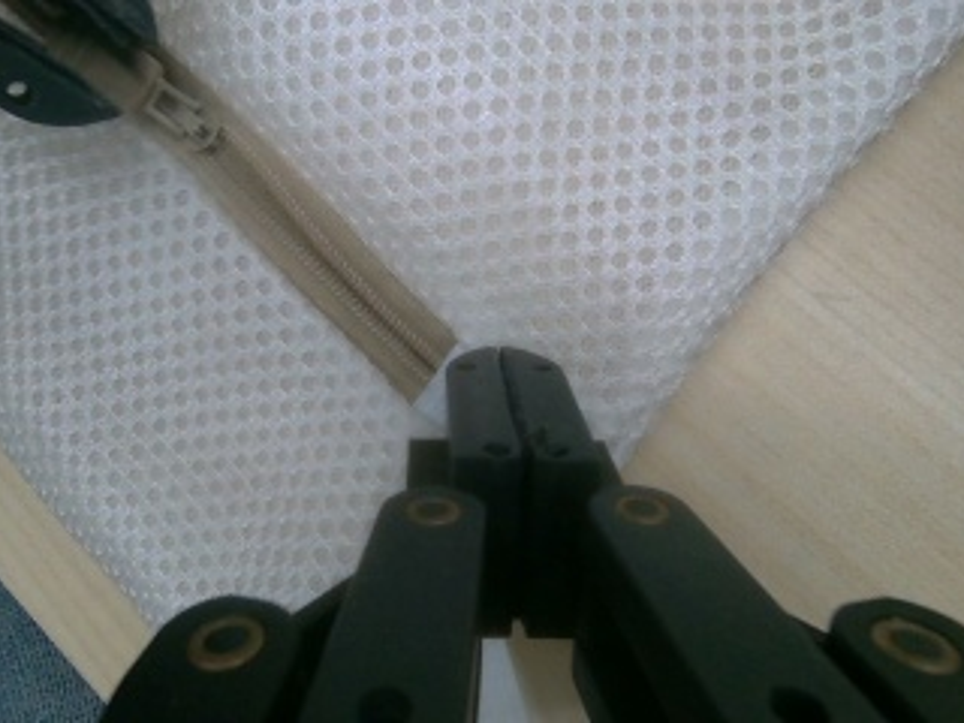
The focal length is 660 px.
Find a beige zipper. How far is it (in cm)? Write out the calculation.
Pixel: (260, 188)
Edges: (226, 213), (283, 155)
Apparent size = √((283 − 226)² + (213 − 155)²) = 81 px
Real size ≈ 1.5 cm
Distance = focal length × real size ÷ apparent size = 660 × 1.5 ÷ 81 = 12.2 cm
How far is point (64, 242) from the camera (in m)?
0.123
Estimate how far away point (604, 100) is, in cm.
10.8
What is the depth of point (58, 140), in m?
0.121
